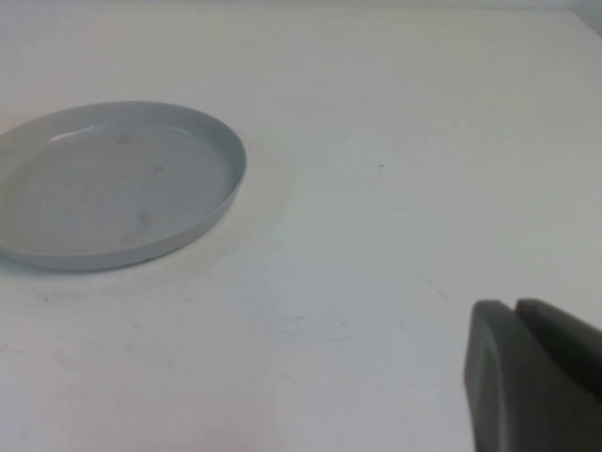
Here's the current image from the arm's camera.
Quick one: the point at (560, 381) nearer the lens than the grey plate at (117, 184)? Yes
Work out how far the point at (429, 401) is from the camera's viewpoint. 25.3 centimeters
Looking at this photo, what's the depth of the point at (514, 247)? 33.8 centimeters
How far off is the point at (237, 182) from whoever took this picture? 35.3 centimeters
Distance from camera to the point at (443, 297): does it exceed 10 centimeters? Yes
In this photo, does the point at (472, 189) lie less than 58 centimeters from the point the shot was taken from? Yes
